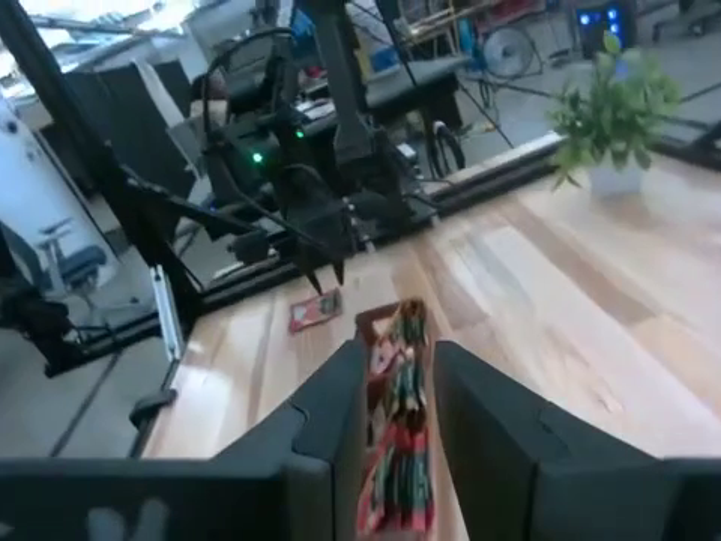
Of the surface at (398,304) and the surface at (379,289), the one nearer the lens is the surface at (398,304).
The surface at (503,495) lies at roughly 3 inches from the camera.
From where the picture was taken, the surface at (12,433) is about 101 inches away.
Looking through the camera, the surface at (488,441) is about 3 inches away.
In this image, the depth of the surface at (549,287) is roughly 20 inches.
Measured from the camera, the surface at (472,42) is 183 inches away.
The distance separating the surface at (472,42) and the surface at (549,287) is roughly 187 inches.
